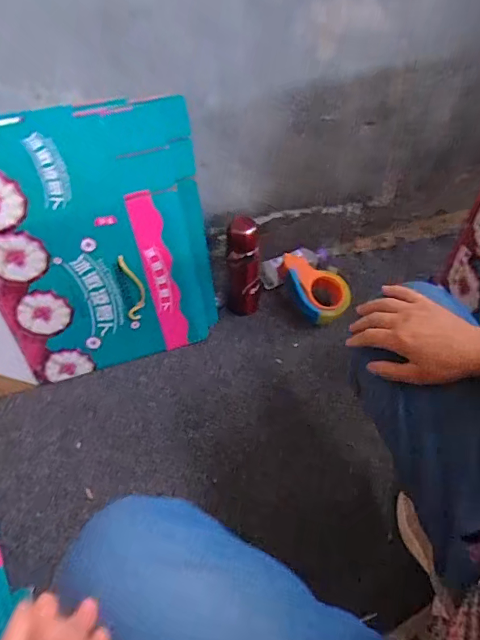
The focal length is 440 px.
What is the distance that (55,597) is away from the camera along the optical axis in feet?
0.930

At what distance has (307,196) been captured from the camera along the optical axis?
0.988 metres

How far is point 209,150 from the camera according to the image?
2.821ft

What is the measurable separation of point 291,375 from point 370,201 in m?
0.491

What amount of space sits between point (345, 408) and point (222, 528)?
49.7 centimetres

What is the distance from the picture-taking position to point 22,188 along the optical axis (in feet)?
2.329

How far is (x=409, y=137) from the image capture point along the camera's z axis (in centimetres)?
93.6

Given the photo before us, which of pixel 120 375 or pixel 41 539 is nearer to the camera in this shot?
pixel 41 539

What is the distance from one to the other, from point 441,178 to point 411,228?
5.47 inches

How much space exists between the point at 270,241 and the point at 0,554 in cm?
78.9

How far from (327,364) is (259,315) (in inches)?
7.79

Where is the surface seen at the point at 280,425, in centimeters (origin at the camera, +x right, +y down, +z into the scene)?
(7.5, 19.8, 82.9)

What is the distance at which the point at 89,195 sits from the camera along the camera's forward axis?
746 mm

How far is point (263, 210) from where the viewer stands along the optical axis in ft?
3.335

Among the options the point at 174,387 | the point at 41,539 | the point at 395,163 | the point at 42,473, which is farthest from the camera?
the point at 395,163

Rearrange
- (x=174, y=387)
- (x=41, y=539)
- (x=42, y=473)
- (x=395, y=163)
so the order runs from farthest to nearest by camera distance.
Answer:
(x=395, y=163), (x=174, y=387), (x=42, y=473), (x=41, y=539)

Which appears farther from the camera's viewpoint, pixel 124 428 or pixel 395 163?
pixel 395 163

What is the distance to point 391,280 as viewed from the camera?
117.2cm

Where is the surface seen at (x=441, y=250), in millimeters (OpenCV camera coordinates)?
(523, -180, 1150)

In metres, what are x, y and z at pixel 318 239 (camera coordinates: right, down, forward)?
(0.192, -0.199, 1.090)

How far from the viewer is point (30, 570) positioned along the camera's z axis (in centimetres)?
67.2

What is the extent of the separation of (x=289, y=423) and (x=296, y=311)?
29.2 centimetres

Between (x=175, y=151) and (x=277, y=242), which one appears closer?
(x=175, y=151)
